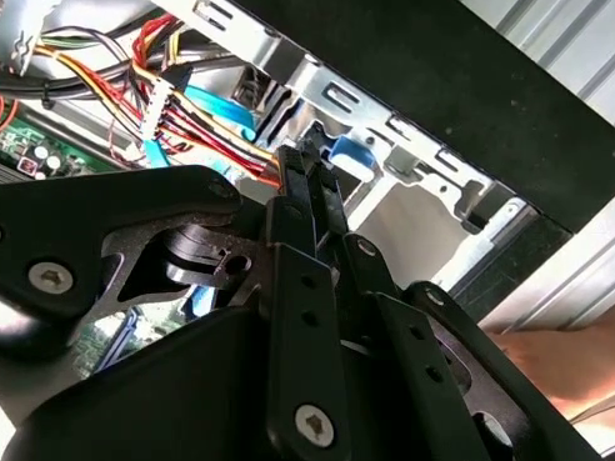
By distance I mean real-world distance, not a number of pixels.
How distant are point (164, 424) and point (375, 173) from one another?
148mm

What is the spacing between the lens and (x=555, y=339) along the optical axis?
46.2cm

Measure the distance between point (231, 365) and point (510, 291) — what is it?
0.156 metres

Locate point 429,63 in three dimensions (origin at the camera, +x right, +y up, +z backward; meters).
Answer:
(0.037, 0.051, -0.151)

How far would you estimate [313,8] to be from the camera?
0.139 meters

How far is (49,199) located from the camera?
0.080 metres

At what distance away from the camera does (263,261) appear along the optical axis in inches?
3.97

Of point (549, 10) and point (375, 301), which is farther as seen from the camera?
point (549, 10)

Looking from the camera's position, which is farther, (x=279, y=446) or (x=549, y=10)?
(x=549, y=10)

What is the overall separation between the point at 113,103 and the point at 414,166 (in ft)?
0.504

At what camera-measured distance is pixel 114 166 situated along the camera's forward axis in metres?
0.332

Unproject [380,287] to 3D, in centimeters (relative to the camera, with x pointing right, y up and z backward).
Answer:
(1.7, -1.3, -11.6)

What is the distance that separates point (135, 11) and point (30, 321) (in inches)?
10.89

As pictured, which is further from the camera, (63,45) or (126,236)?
(63,45)

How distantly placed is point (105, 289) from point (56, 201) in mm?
20

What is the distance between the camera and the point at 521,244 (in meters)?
0.191

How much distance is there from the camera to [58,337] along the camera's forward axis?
0.066 meters

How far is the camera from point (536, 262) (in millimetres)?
196

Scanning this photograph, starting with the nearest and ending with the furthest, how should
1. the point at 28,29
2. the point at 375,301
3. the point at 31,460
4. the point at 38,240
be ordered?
1. the point at 31,460
2. the point at 38,240
3. the point at 375,301
4. the point at 28,29

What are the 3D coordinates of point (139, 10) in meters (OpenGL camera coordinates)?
(-0.102, 0.134, -0.289)

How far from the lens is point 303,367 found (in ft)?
0.239

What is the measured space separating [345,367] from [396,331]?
0.012 m

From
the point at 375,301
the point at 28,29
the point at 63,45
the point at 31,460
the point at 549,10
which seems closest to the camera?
the point at 31,460
